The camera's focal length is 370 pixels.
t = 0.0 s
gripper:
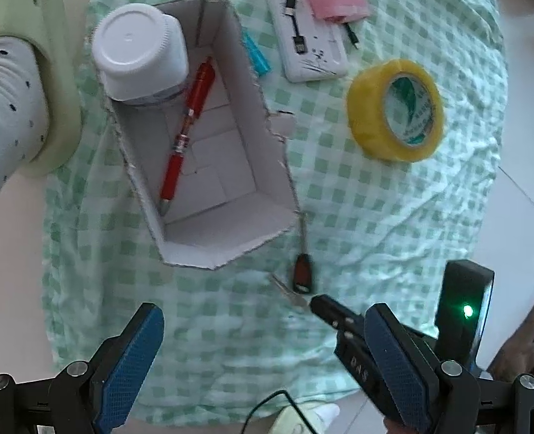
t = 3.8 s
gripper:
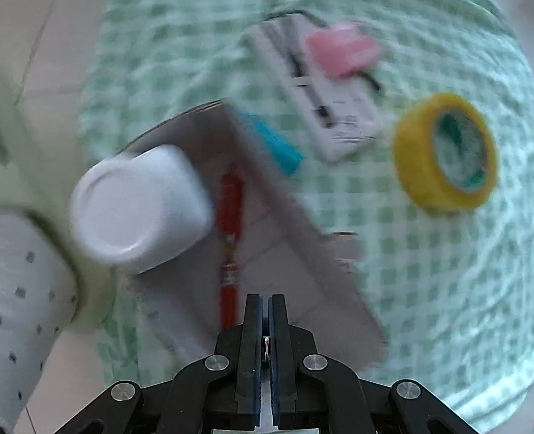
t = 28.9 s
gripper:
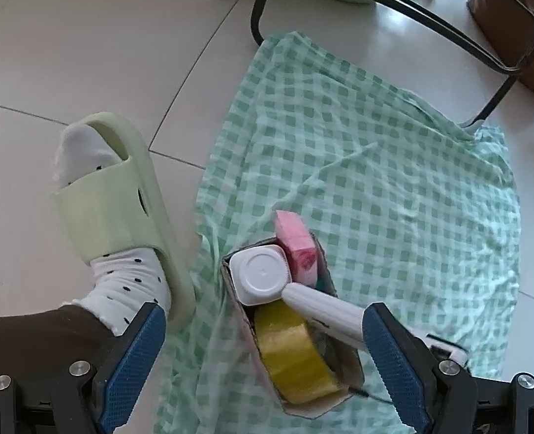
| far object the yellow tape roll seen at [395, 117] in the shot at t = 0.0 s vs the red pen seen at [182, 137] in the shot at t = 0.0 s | The yellow tape roll. |
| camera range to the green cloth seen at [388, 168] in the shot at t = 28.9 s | 45.8cm. |
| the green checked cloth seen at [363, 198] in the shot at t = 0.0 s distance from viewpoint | 35.1cm. |
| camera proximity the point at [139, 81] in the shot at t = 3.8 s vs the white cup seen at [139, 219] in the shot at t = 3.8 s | The white cup seen at [139, 219] in the shot at t = 3.8 s. |
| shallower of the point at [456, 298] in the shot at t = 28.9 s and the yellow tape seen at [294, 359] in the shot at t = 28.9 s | The yellow tape seen at [294, 359] in the shot at t = 28.9 s. |
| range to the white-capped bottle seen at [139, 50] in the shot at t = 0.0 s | 12.4cm. |
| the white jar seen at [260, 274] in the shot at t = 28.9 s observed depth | 25.0cm. |
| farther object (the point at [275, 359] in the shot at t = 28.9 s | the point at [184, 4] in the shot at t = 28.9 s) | The point at [184, 4] in the shot at t = 28.9 s. |
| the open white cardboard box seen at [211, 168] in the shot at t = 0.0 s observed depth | 28.4cm. |
